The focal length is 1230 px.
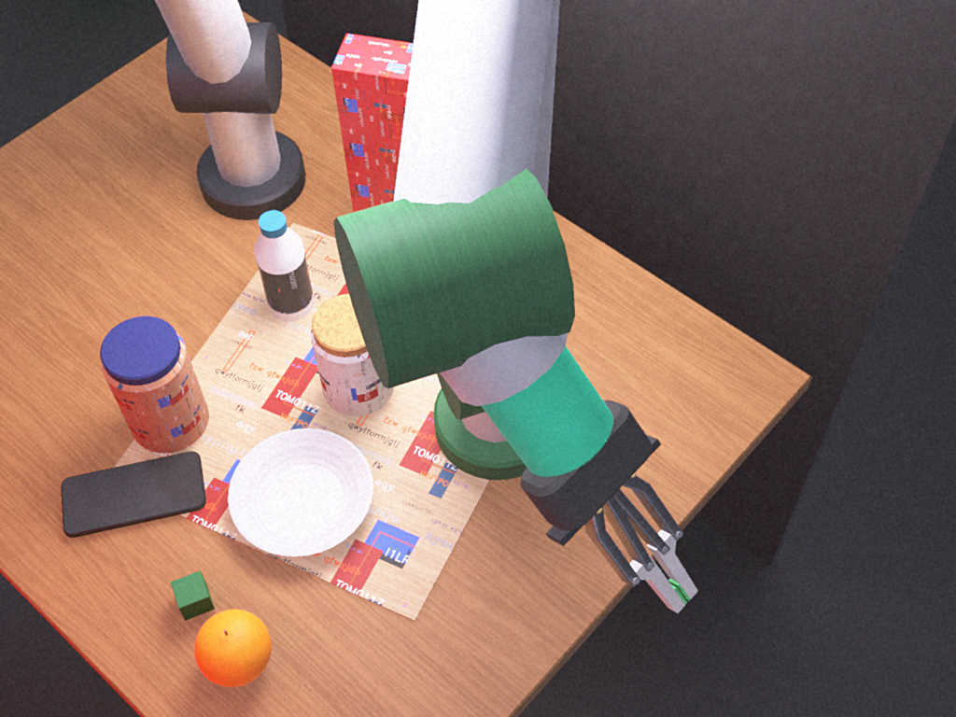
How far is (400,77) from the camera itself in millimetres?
1290

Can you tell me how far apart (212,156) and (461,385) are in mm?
940

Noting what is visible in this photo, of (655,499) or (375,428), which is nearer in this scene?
(655,499)

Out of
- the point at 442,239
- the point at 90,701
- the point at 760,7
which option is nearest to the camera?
the point at 442,239

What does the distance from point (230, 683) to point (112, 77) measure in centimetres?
93.1

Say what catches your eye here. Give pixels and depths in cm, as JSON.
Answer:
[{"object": "jar", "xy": [345, 360], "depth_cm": 130.1}]

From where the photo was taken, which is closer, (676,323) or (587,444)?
(587,444)

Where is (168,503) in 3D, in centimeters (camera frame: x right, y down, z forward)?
(-33.4, 15.6, 132.6)

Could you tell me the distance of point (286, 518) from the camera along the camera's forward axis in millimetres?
1318

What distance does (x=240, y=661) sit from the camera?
117.4 cm

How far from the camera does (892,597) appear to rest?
1.976 m

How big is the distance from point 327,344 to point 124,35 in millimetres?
1769

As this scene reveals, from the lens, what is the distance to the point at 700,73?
4.540ft

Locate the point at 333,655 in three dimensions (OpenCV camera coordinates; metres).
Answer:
(-0.145, 0.299, 1.237)

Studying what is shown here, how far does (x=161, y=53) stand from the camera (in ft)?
5.742

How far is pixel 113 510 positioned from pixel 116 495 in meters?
0.018

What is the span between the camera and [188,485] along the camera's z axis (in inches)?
52.68

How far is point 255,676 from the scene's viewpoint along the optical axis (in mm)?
1193
